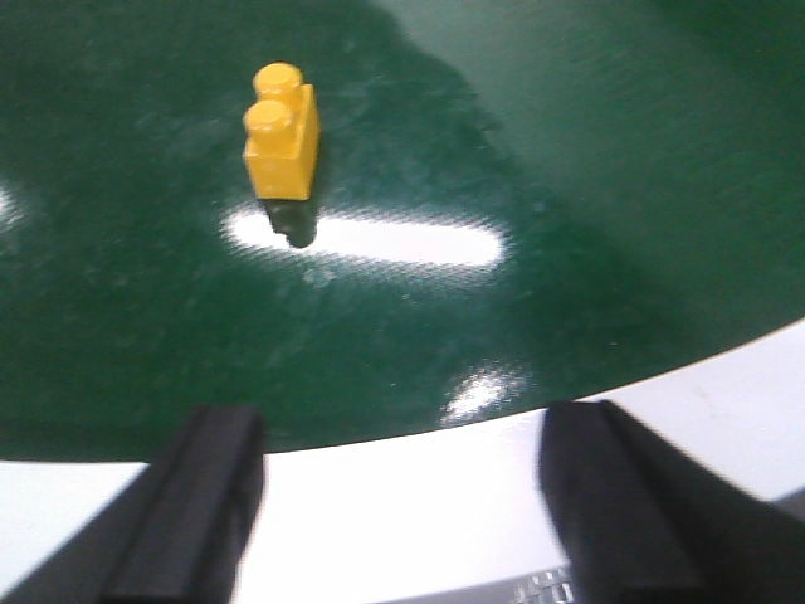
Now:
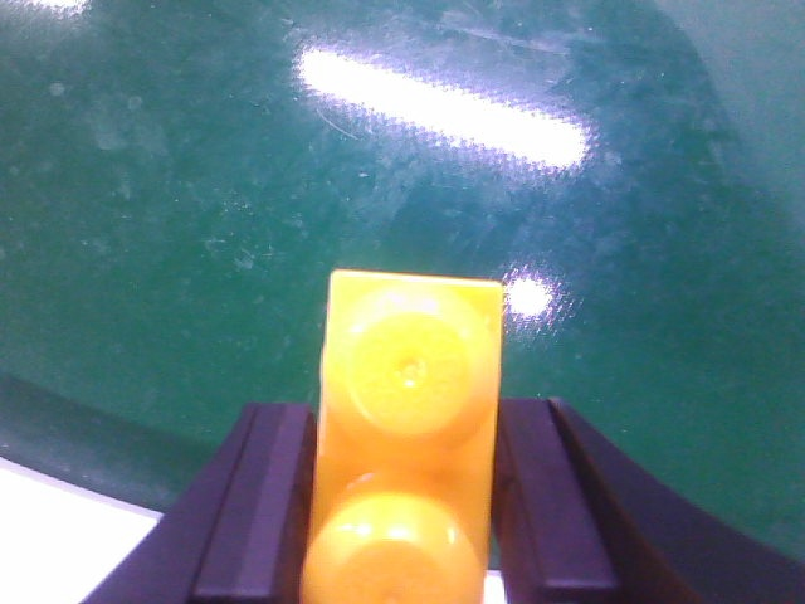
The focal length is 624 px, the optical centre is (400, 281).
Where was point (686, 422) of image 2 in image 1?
[502, 315]
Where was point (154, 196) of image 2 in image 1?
[28, 239]
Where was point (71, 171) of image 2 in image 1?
out of view
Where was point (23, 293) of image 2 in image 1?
out of view
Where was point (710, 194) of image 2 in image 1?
[491, 152]
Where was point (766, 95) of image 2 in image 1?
[523, 79]
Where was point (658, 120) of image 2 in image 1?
[443, 110]
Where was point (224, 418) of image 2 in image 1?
[103, 394]
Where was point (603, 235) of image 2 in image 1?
[413, 196]
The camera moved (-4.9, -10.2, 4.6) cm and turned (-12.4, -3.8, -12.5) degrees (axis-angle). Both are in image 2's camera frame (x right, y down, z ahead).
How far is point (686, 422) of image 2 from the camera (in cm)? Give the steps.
In image 1: (502, 315)
Lens distortion: small
Without the rotation = (502, 315) rotated by (12.4, 3.8, 12.5) degrees = (551, 206)
Parallax in y = 206 - 422 = -216 px
Pixels from centre = 206 - 281 = -75 px
Depth = (focal length * move down - pixels from centre * move ahead) / parallax = (624 * (-10.2) - (-75) * 4.6) / (-216) = (-6364.8 - (-345)) / (-216) = -6019.8 / (-216) = 27.9 cm
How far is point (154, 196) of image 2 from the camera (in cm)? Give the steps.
In image 1: (28, 239)
Lens distortion: small
Without the rotation = (28, 239) rotated by (12.4, 3.8, 12.5) degrees = (97, 26)
Parallax in y = 26 - 196 = -170 px
Pixels from centre = 26 - 281 = -255 px
Depth = (focal length * move down - pixels from centre * move ahead) / parallax = (624 * (-10.2) - (-255) * 4.6) / (-170) = (-6364.8 - (-1173)) / (-170) = -5191.8 / (-170) = 30.5 cm
